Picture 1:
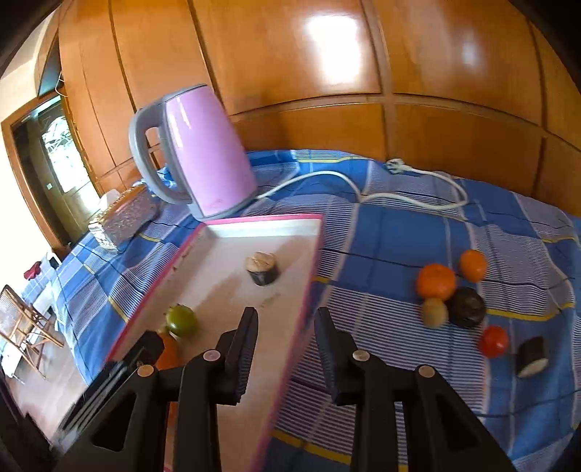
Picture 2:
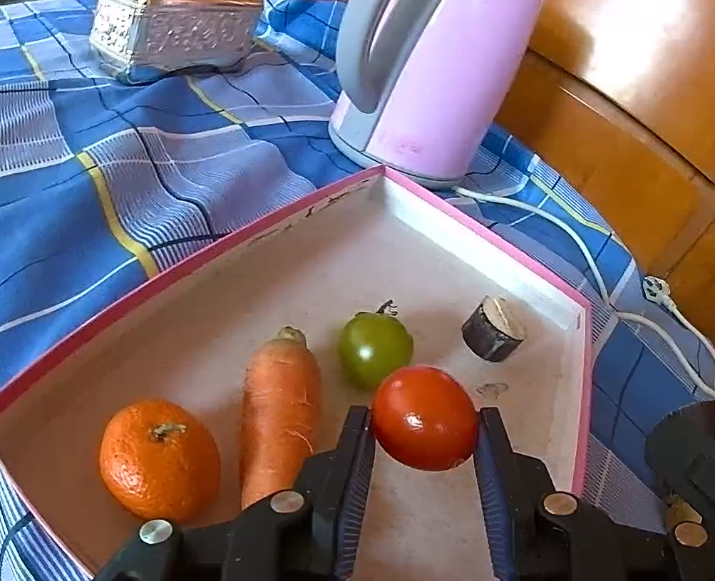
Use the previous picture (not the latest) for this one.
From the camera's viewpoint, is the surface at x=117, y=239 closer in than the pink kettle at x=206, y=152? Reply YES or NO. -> NO
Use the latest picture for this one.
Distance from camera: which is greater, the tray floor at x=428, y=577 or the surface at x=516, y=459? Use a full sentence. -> Of the tray floor at x=428, y=577 and the surface at x=516, y=459, the camera is farther from the tray floor at x=428, y=577.
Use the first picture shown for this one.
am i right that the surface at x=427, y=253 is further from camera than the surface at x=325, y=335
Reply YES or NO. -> YES
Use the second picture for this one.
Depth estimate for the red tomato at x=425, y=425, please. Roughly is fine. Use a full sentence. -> The red tomato at x=425, y=425 has a depth from the camera of 11 cm.
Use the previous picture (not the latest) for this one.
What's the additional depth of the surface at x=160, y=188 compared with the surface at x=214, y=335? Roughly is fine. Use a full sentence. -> The front-to-back separation from the surface at x=214, y=335 back to the surface at x=160, y=188 is 10 cm.
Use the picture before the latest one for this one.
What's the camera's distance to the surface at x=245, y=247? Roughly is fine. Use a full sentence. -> The camera sees the surface at x=245, y=247 at a depth of 30 cm.
